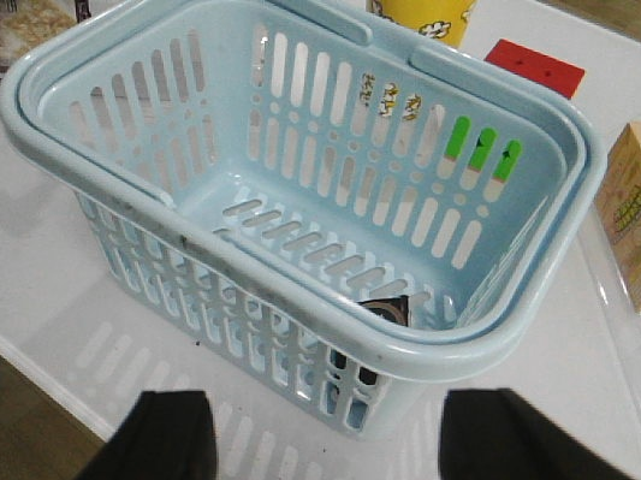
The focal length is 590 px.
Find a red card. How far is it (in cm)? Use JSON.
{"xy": [532, 65], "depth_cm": 56.2}
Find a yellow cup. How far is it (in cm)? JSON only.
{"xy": [439, 21], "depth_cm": 53.5}
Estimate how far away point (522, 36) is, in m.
0.754
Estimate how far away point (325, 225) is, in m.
0.526
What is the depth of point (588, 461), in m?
0.085
